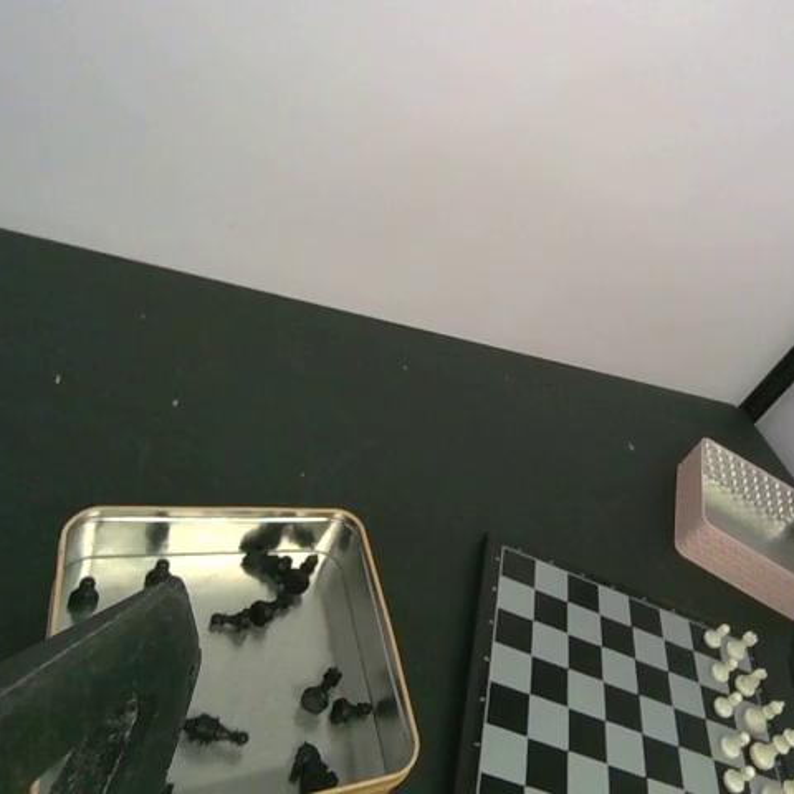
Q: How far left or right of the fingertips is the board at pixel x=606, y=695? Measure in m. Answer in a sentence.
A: The side offset from the fingertips to the board at pixel x=606, y=695 works out to 0.082 metres right.
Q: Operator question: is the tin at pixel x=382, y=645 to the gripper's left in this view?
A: Yes.
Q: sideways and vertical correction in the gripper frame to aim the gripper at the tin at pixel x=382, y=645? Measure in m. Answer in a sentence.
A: The in-plane displacement from the gripper axis to the tin at pixel x=382, y=645 amounts to 0.073 metres left and 0.243 metres down.
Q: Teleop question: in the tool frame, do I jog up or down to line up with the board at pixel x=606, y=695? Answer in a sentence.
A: To aim directly at the board at pixel x=606, y=695, the end effector must shift, in its own frame, down.
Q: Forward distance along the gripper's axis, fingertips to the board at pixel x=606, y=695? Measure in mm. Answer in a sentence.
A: Measured along the approach axis, the fingertips are short of the board at pixel x=606, y=695 by 278 millimetres.
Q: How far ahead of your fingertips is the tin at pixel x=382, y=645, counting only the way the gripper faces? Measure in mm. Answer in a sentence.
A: For the fingertips to be even with the tin at pixel x=382, y=645, the arm must advance 228 millimetres.
